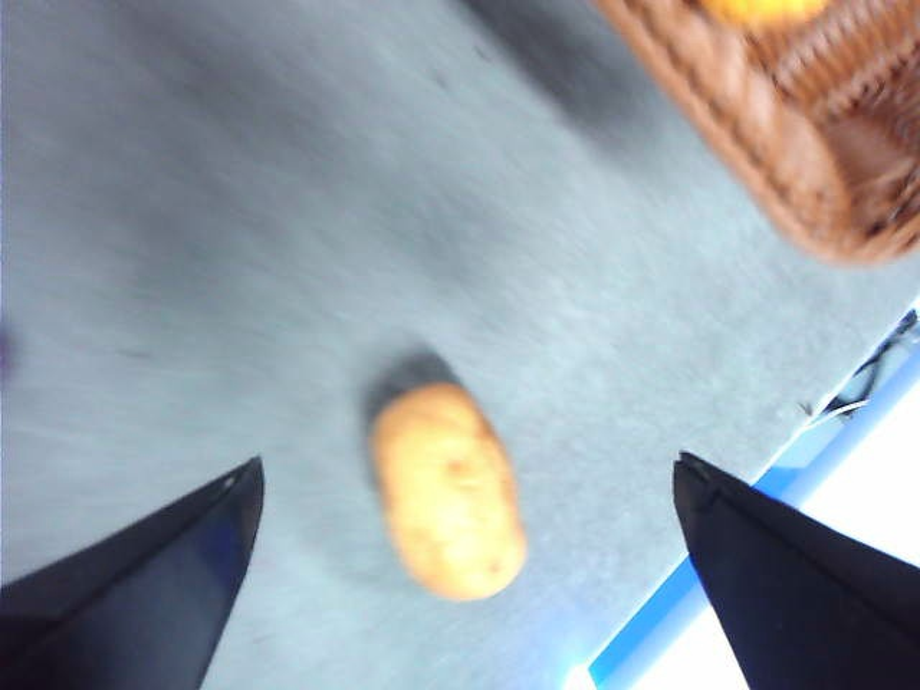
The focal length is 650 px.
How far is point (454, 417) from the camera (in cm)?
28.2
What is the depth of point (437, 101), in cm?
32.4
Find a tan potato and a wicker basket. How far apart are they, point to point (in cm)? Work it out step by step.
Tan potato: pixel (442, 463), depth ~ 27.1 cm
Wicker basket: pixel (810, 107), depth ~ 25.9 cm
Offset in the image plane ~ 20.5 cm
Depth offset = 27.1 - 25.9 = 1.2 cm
Total distance = sqrt(offset in the image plane**2 + depth offset**2) = sqrt(20.5**2 + 1.2**2) = 20.5 cm
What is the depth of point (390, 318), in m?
0.32
